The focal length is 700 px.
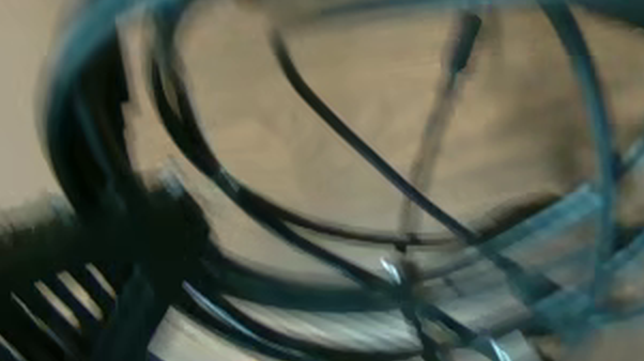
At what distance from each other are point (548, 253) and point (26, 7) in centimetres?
78.2

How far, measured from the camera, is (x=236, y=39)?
0.488 m

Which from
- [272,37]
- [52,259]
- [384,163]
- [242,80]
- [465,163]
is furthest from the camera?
[242,80]

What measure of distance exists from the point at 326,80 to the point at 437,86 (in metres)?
0.094

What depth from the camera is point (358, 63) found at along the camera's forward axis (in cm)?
37.4

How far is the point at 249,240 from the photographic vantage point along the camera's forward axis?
540 mm

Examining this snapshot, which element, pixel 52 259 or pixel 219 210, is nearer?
pixel 52 259

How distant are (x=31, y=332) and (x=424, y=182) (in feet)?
0.794

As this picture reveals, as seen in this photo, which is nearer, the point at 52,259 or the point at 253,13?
the point at 52,259

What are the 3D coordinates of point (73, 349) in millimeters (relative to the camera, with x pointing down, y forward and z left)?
(32, 137, 47)

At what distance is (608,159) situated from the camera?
0.245 meters

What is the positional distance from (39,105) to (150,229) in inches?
32.02

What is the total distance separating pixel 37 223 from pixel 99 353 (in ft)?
0.092

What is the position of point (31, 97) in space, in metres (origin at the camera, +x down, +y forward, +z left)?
(-0.103, 0.881, 0.354)

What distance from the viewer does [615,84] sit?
0.245 m

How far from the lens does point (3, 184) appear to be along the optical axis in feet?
2.842

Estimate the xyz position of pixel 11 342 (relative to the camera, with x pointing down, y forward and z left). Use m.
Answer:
(0.029, 0.131, 0.056)

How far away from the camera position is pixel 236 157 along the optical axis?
529mm

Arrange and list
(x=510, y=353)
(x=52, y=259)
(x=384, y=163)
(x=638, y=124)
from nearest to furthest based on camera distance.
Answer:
(x=52, y=259), (x=638, y=124), (x=510, y=353), (x=384, y=163)

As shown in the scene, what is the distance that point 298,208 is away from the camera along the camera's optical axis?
18.35 inches

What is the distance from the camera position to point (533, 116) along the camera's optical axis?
0.280m

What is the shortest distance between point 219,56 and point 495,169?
27.1 centimetres

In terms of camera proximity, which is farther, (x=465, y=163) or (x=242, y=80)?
(x=242, y=80)
